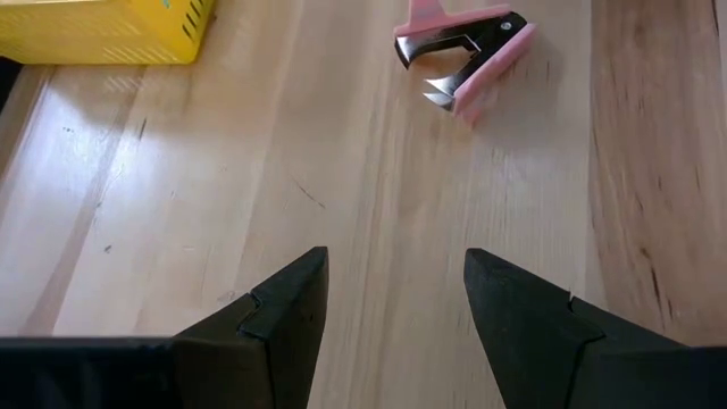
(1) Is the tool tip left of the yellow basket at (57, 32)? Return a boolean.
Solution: false
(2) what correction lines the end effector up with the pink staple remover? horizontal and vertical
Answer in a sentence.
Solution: The gripper is lined up with the pink staple remover once it moves 4.1 centimeters to the right and 7.3 centimeters up.
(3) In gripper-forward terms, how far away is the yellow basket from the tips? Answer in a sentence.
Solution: Looking down the gripper's axis, the fingertips are behind the yellow basket by 10.0 centimeters.
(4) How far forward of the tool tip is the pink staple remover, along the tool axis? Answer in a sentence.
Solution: The forward distance from the fingertips along the approach axis to the pink staple remover is 7.0 centimeters.
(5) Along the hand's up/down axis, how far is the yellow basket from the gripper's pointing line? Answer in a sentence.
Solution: Aligning the fingers with the yellow basket, as seen in the wrist camera, takes a vertical move of 7.6 centimeters up.
